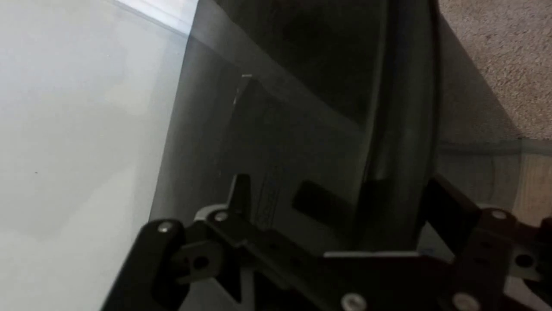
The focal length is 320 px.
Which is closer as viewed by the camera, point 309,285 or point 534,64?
point 309,285

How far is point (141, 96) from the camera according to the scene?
0.374 m

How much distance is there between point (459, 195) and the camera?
0.134m

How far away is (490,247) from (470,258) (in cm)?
1.1

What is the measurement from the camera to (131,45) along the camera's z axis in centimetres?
35.8

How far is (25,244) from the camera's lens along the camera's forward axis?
1.073 feet

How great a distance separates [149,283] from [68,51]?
335 mm

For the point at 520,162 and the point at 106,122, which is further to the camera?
the point at 520,162

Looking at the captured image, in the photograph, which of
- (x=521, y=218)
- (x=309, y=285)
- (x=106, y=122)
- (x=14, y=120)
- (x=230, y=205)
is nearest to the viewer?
(x=309, y=285)

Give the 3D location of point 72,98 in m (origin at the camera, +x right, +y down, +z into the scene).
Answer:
(-0.217, -0.061, 0.333)

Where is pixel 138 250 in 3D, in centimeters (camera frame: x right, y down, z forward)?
(-4.2, 2.8, 9.6)

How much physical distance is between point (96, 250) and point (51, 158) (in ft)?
0.390

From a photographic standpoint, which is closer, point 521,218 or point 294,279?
point 294,279

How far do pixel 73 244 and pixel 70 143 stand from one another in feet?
0.376

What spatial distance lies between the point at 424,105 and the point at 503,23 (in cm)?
69.2

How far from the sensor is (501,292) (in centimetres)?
7.3

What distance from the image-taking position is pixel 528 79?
603 mm

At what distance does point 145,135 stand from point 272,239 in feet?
1.095

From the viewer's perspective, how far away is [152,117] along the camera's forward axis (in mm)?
385

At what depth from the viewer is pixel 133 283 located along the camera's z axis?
3.27 inches

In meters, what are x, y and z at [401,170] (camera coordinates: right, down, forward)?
(0.052, 0.006, 0.133)

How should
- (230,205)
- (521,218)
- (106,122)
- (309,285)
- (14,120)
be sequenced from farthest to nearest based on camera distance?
1. (521,218)
2. (106,122)
3. (14,120)
4. (230,205)
5. (309,285)

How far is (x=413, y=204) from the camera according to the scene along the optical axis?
0.433 ft
